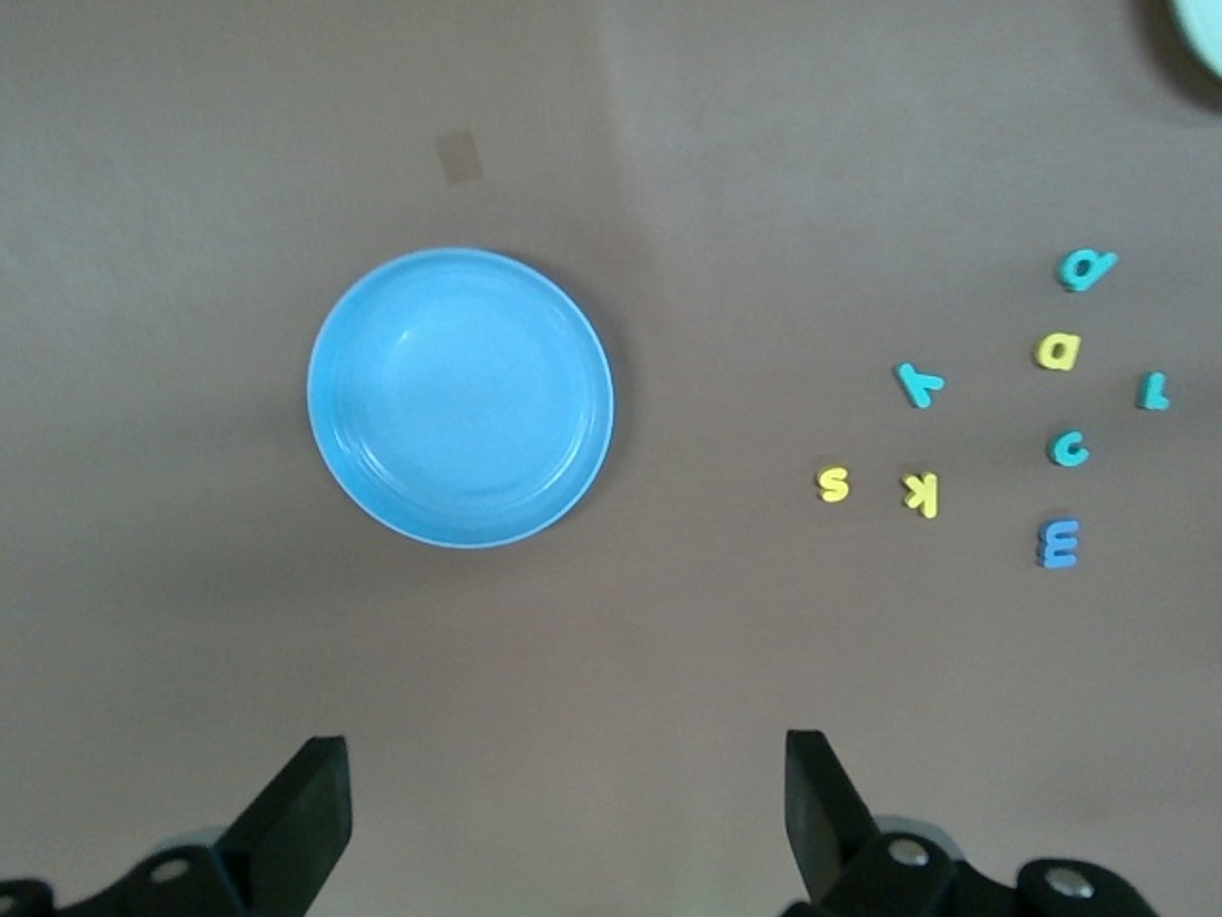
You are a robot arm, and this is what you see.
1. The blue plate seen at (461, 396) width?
approximately 19.6 cm
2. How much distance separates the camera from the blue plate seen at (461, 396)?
approximately 49.7 cm
